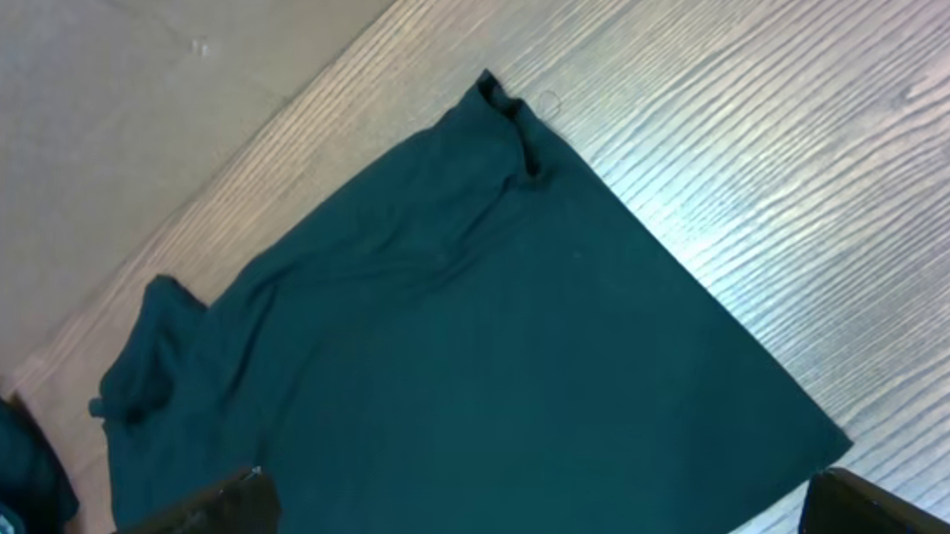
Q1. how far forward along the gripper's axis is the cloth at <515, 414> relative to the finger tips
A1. approx. 32.5 centimeters

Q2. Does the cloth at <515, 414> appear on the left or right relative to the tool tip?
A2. left

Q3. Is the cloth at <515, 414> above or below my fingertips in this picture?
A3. above

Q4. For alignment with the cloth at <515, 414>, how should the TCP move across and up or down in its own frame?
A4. left 2.3 centimeters, then down 22.8 centimeters

